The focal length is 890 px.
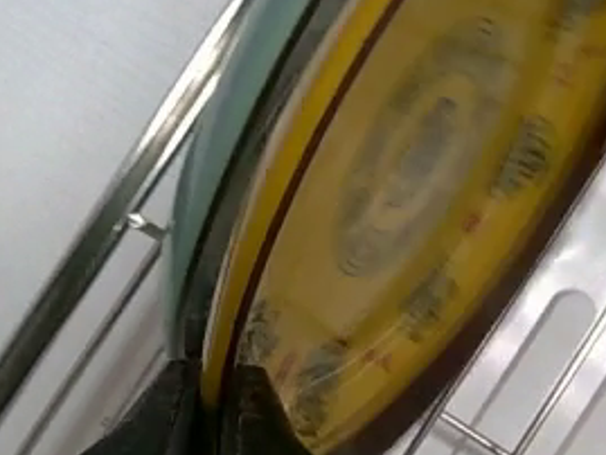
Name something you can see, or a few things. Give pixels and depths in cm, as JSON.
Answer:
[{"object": "yellow-brown plate", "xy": [469, 143], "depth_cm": 20.2}, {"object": "teal plate", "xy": [289, 32], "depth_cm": 12.7}]

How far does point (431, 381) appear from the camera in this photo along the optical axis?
8.57 inches

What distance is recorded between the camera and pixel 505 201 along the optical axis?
218 millimetres

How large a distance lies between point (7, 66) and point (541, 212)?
0.194 metres

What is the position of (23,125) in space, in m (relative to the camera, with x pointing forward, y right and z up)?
(0.310, -0.099, 0.036)

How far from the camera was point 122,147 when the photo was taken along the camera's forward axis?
308 millimetres

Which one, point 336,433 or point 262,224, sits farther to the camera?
point 336,433

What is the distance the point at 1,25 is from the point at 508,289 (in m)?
0.202

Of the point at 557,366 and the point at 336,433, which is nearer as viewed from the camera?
the point at 336,433

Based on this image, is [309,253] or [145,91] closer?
[309,253]

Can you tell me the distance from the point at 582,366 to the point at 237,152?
0.655ft

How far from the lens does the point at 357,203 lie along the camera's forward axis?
0.178 metres

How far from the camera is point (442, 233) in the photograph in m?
0.211

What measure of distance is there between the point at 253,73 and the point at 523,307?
18.9 centimetres

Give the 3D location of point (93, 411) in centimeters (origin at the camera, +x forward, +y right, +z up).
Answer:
(29.2, -7.1, -6.2)

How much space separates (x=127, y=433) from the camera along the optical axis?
0.347ft

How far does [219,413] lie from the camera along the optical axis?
0.422 feet

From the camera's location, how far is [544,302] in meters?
0.292
